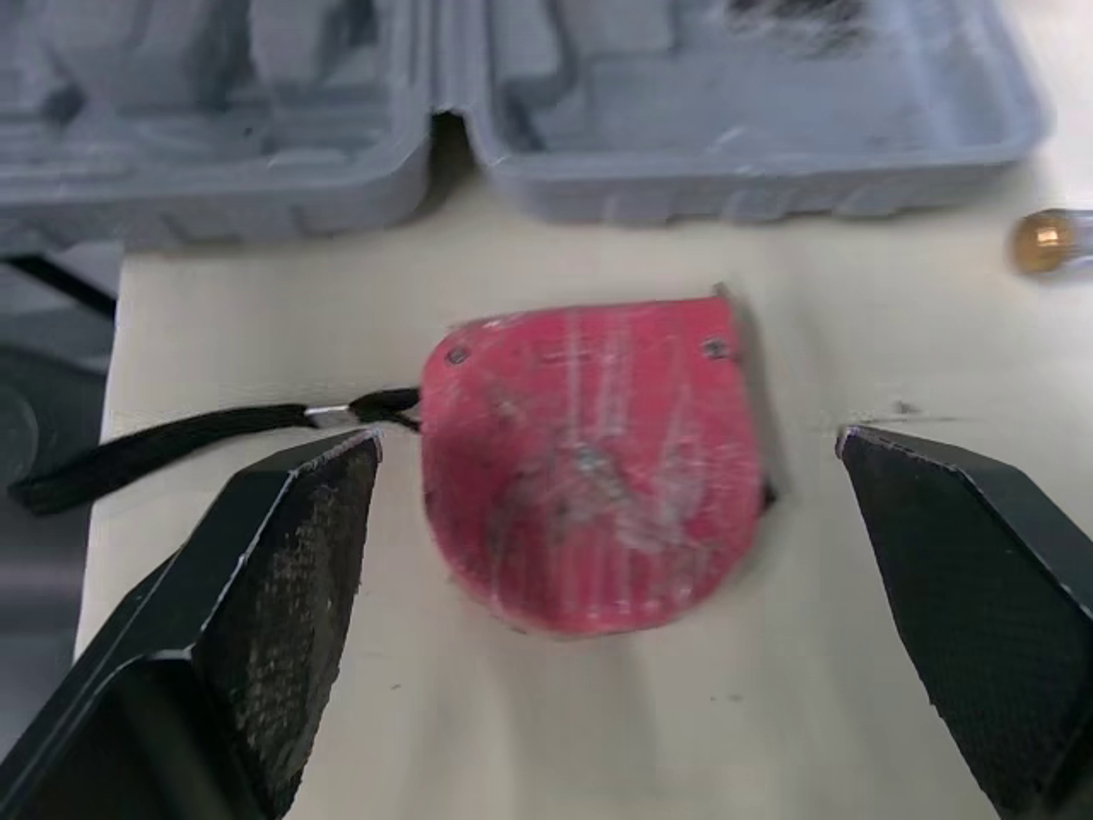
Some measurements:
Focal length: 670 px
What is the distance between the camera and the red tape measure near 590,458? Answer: 4.6 in from the camera.
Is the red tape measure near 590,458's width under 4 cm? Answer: No
